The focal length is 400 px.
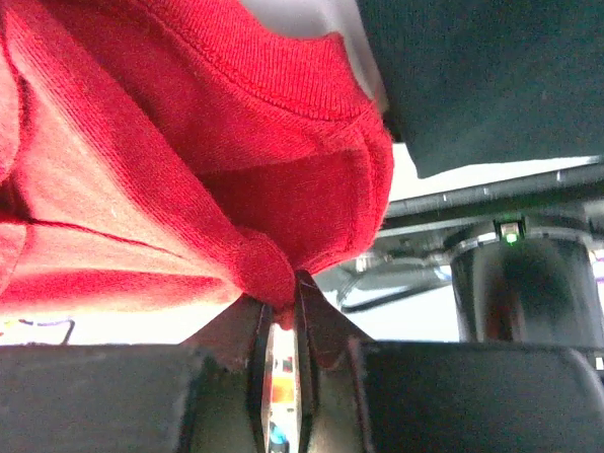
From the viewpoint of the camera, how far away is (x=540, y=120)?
0.108 meters

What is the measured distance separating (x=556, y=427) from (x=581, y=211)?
167mm

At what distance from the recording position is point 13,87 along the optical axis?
0.318 feet

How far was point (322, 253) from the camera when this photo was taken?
0.139m

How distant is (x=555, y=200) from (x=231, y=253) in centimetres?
14.2

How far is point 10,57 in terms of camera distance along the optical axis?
0.291ft

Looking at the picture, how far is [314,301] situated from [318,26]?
2.76 inches

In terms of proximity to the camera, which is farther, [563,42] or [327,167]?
[327,167]

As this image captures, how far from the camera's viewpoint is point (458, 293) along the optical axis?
19.0 cm

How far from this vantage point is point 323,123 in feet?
0.365

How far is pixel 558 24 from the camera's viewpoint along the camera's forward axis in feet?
0.253

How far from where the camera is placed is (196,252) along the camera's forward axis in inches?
4.33

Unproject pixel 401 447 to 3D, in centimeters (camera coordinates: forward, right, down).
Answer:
(2.9, 0.7, 1.6)

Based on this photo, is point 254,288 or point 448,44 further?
point 254,288

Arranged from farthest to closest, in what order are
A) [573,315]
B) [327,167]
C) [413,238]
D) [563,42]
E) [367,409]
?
[413,238]
[573,315]
[327,167]
[563,42]
[367,409]

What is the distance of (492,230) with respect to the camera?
0.591 feet

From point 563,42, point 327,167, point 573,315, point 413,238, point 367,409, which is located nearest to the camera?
point 367,409

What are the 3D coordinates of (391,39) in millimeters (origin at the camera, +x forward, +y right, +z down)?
(83, 19, -39)

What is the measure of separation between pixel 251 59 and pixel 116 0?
0.033 metres

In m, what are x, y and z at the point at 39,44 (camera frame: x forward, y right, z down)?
(0.087, -0.059, -0.041)

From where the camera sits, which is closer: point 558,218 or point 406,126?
point 406,126

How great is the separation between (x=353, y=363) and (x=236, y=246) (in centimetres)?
8.0

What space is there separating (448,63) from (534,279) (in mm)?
118
